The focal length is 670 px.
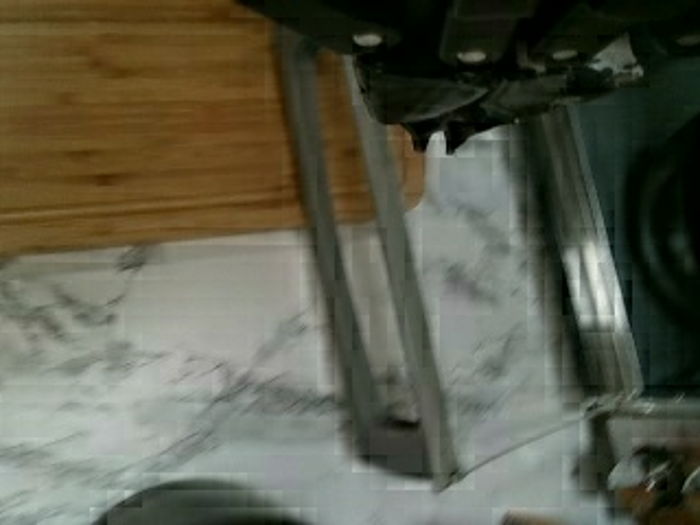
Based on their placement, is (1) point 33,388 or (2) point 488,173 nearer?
(1) point 33,388

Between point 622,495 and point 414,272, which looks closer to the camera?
point 414,272

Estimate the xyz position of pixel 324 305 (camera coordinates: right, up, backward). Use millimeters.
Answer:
(-17, -28, -448)

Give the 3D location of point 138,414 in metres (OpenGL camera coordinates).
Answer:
(-0.124, -0.089, -0.393)

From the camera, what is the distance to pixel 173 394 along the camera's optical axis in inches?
15.84

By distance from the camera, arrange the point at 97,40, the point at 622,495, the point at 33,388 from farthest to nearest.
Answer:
the point at 622,495 > the point at 97,40 > the point at 33,388

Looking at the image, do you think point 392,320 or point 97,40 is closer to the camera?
point 97,40

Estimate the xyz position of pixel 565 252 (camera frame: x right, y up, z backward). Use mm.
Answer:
(156, 7, -499)

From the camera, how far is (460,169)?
50.5 centimetres

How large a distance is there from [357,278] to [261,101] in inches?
5.27

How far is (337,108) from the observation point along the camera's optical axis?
452 millimetres

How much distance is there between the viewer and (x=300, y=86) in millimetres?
438

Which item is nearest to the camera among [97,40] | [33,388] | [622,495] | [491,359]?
[33,388]

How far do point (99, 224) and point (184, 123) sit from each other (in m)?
0.08

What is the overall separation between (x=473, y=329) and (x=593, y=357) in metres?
0.09

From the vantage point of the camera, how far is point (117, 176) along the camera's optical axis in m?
0.39

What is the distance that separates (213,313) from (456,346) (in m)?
0.17

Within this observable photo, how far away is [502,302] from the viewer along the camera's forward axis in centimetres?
49.8

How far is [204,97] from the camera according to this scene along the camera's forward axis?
1.382ft

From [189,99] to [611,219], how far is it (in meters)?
0.31

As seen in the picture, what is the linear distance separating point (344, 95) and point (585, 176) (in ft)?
0.59

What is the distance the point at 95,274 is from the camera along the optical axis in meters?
0.40

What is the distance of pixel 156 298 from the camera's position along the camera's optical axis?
16.07 inches
